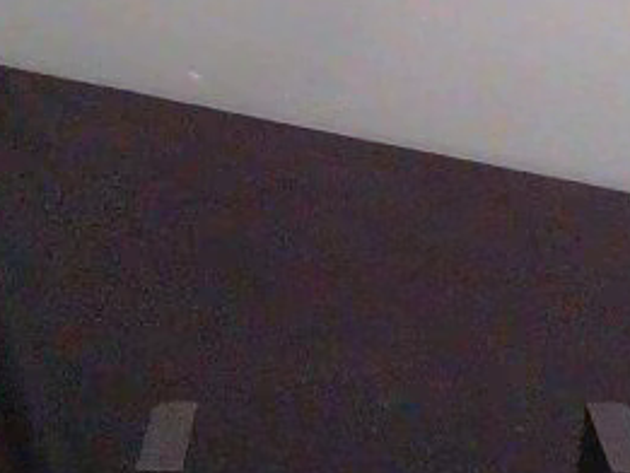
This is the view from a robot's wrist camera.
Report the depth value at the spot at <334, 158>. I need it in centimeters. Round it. 43 cm.
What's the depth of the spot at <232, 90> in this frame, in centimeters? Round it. 47 cm.
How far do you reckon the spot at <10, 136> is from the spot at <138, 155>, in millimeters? 61 mm.
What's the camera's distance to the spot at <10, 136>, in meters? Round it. 0.43 m.
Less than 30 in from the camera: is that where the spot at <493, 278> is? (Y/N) Y.
